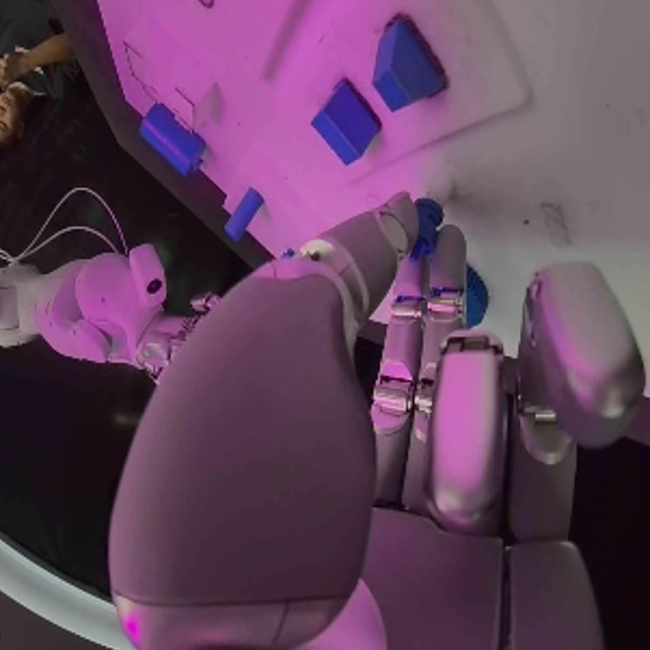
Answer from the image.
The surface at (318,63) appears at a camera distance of 10 centimetres.
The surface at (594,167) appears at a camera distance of 6 centimetres.
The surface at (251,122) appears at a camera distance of 18 centimetres.
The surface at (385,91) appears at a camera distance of 7 centimetres.
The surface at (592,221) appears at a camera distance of 8 centimetres.
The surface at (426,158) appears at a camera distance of 12 centimetres.
